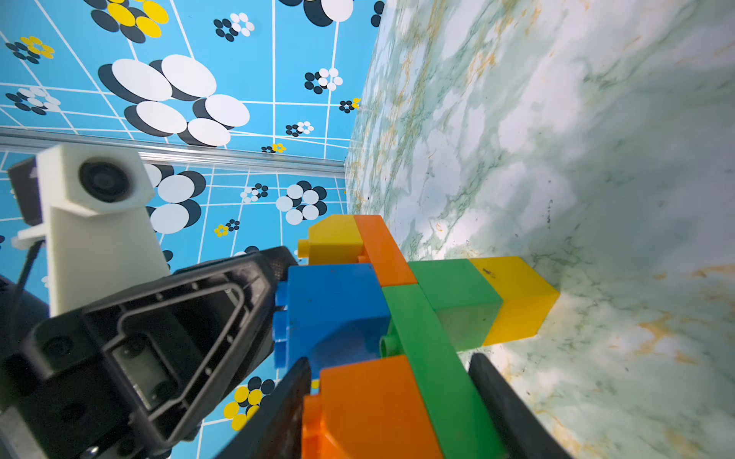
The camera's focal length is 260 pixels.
The distance from the fingertips to the green brick at pixel (465, 301) is 1.7 in.
The blue brick at pixel (330, 327) sits 1.0 in from the gripper's fingertips.
